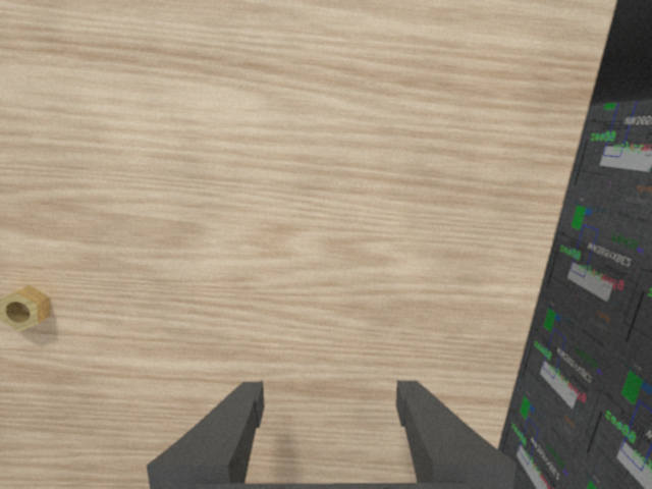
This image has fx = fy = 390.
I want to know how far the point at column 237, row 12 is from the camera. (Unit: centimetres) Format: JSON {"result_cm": 17.0}
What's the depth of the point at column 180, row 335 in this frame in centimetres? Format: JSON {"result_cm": 21.5}
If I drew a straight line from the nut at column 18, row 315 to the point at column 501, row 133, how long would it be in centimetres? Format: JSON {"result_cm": 26.5}
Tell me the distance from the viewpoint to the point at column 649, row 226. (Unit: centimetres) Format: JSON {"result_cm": 52.6}
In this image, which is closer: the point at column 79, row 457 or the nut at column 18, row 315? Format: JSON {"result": "nut at column 18, row 315"}
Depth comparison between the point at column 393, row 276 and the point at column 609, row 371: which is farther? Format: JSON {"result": "point at column 609, row 371"}
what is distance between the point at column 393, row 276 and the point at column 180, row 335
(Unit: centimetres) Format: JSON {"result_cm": 12.2}
